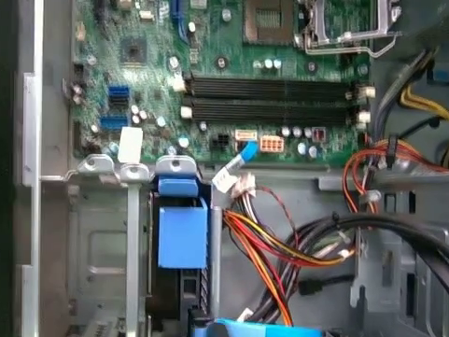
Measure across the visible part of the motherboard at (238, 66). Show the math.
Actual size ~ 24.5 cm
Endpoints: (72, 66), (369, 66)
Size in pixels = 369 - 72 = 297 px
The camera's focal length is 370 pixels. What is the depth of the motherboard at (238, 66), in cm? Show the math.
Depth = focal length * actual size / size in pixels = 370 * 24.5 / 297 = 30.5 cm
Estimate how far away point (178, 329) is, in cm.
16.6
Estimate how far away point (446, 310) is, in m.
0.224
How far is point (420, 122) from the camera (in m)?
0.321
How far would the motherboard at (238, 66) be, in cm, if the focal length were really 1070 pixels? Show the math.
Depth = focal length * actual size / size in pixels = 1070 * 24.5 / 297 = 88.3 cm
